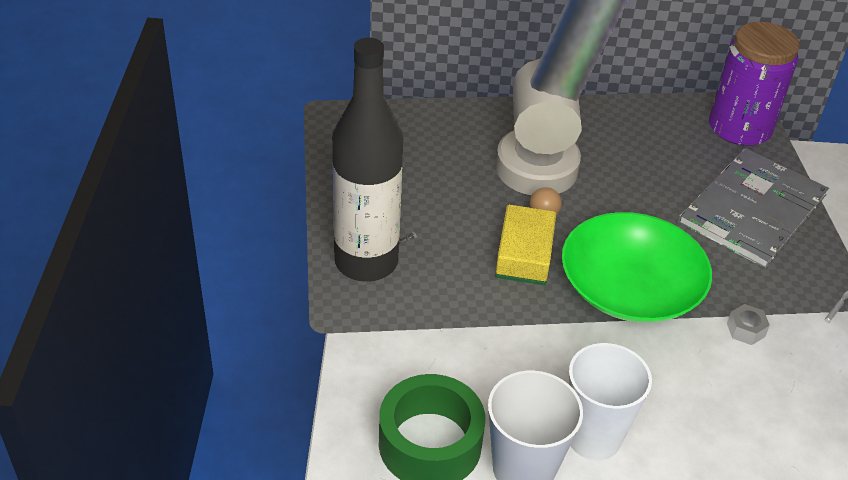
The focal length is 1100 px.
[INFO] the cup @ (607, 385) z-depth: 1.1 meters.
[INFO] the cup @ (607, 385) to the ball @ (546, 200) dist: 0.3 meters.
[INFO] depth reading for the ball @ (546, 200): 1.3 meters.
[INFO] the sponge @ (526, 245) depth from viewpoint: 1.3 meters.
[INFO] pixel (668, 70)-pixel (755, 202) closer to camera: Pixel (755, 202).
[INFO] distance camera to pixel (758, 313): 1.2 meters.
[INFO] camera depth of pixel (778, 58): 1.4 meters.
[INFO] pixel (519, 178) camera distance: 1.4 meters.
